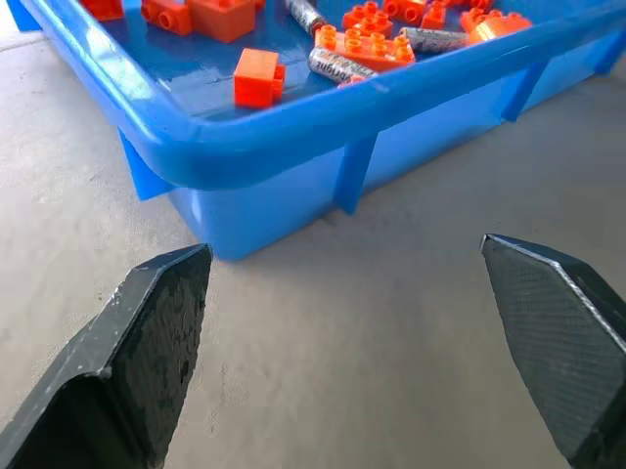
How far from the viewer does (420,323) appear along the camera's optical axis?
125 mm

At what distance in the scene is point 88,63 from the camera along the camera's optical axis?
10.4 centimetres

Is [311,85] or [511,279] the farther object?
[311,85]

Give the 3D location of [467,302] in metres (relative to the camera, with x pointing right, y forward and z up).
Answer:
(0.053, 0.132, -0.023)

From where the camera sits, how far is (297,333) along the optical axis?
0.392 feet

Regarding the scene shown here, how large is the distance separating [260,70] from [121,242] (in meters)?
0.10

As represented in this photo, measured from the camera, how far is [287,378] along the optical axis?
0.361 feet

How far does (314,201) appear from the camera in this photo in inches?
5.89

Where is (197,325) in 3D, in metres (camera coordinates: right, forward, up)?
(-0.028, 0.094, -0.022)

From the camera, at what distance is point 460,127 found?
189mm

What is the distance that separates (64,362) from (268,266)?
0.08 metres

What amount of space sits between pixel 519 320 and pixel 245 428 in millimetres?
72

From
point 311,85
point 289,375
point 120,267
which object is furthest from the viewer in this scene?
point 311,85

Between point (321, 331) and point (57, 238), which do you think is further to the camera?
point (57, 238)

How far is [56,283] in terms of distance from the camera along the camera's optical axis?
12.9 cm

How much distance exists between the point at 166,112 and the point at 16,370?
86 mm

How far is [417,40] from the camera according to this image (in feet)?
0.80

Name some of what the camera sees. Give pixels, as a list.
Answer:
- bin wall [293, 194]
